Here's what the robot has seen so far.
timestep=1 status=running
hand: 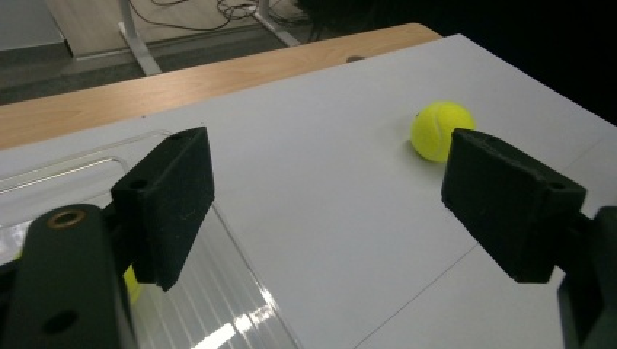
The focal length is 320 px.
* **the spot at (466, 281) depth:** 271 millimeters
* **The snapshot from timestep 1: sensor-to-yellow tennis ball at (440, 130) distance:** 323 millimeters
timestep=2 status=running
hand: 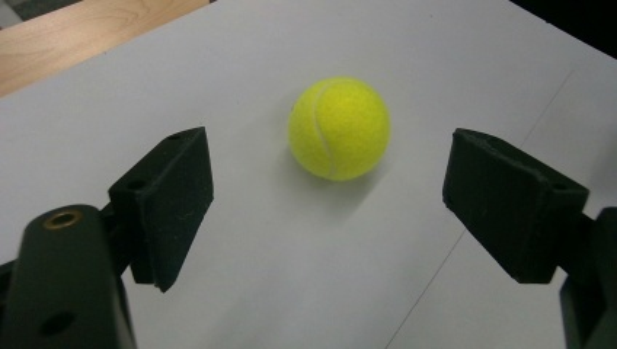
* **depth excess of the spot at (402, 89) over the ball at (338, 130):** 105 millimeters
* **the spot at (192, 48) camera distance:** 269 millimeters
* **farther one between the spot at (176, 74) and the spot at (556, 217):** The spot at (176, 74)
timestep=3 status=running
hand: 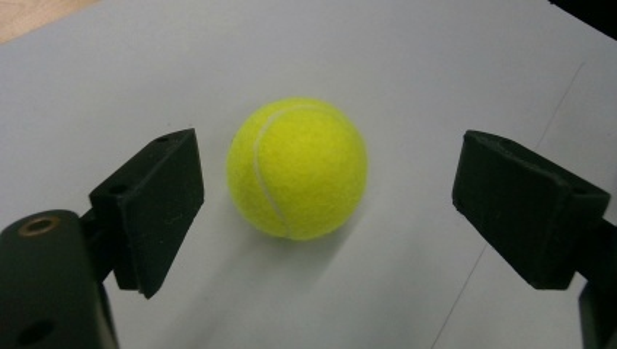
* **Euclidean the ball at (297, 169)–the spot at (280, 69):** 122 millimeters
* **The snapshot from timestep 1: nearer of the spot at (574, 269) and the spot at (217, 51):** The spot at (574, 269)
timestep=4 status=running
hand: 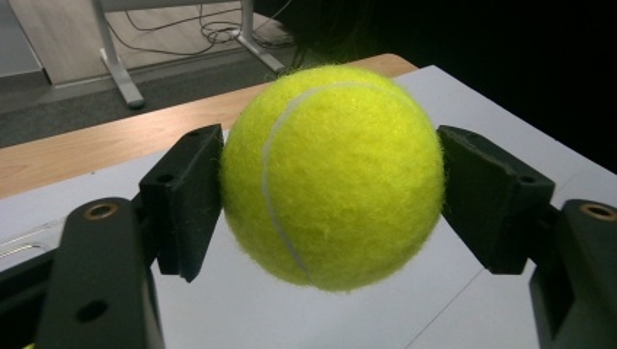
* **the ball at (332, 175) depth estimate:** 80 millimeters
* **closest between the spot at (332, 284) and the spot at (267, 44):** The spot at (332, 284)
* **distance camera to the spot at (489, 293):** 297 millimeters
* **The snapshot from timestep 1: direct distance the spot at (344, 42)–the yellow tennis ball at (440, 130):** 321 millimeters
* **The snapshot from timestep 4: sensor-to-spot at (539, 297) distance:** 73 millimeters
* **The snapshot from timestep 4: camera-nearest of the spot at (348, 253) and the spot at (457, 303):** The spot at (348, 253)
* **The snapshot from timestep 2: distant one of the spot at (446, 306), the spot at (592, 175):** The spot at (592, 175)
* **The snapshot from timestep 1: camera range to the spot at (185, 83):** 420 millimeters
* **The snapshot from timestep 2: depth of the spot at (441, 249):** 213 millimeters
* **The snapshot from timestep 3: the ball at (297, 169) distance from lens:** 121 millimeters
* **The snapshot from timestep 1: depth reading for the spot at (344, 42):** 569 millimeters
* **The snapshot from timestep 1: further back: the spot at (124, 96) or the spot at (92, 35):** The spot at (92, 35)
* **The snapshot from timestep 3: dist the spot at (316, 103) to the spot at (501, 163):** 76 millimeters
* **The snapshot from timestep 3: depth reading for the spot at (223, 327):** 146 millimeters
